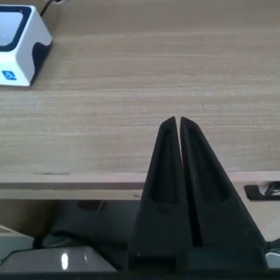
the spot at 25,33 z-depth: 39.5 cm.
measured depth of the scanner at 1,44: 39.8 cm.
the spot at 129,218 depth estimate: 97.6 cm.
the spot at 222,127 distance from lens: 36.9 cm.
